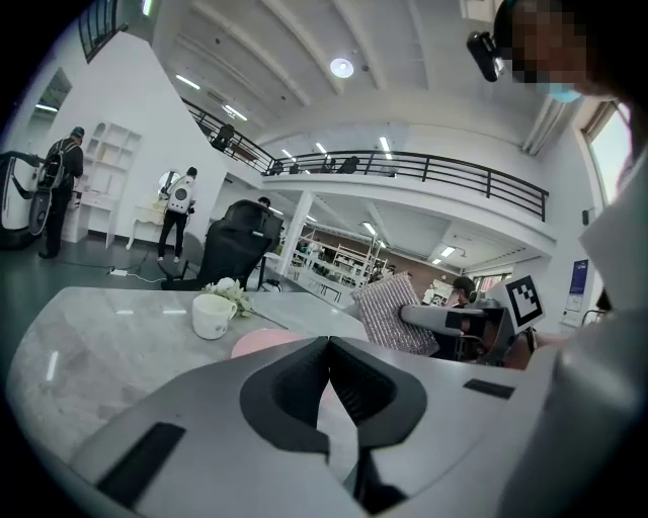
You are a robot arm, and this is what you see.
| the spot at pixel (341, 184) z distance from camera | 3.18 meters |
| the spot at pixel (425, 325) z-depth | 0.16 meters |
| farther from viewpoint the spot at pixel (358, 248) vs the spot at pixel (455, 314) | The spot at pixel (358, 248) |
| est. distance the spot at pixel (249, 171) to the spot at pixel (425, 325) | 5.62 meters |
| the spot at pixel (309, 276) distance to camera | 3.71 meters |
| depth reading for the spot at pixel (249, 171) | 4.17 meters |
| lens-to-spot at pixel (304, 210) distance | 3.65 meters |
